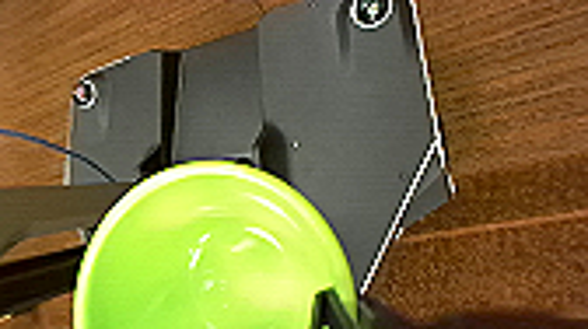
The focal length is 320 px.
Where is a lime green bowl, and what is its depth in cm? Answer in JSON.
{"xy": [215, 253], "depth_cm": 16.2}
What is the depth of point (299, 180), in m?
0.436
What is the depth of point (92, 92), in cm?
59.8
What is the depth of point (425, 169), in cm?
38.7
